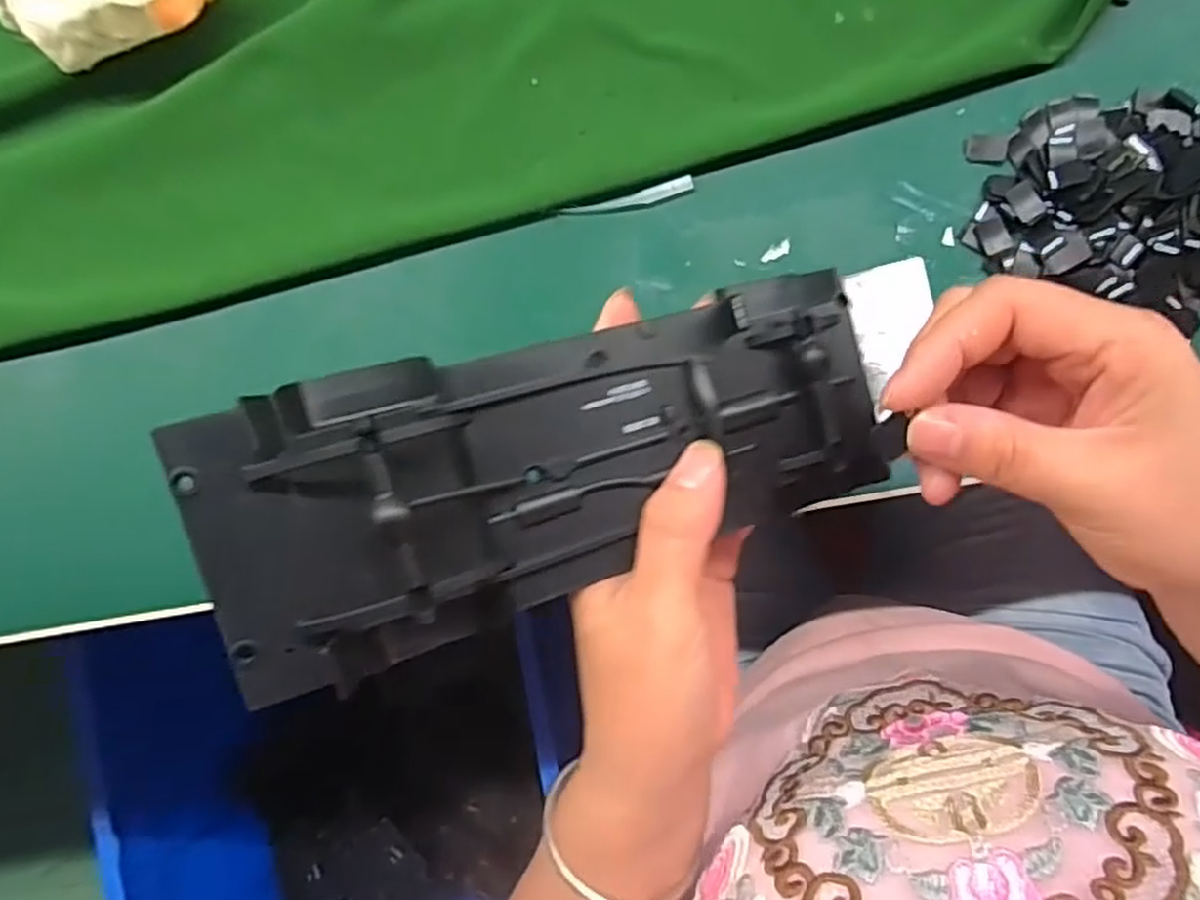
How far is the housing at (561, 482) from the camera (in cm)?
21.1
